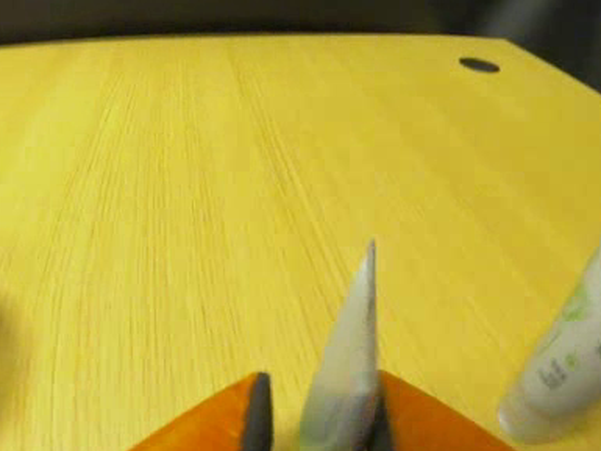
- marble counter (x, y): no marble counter visible
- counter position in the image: [202, 177]
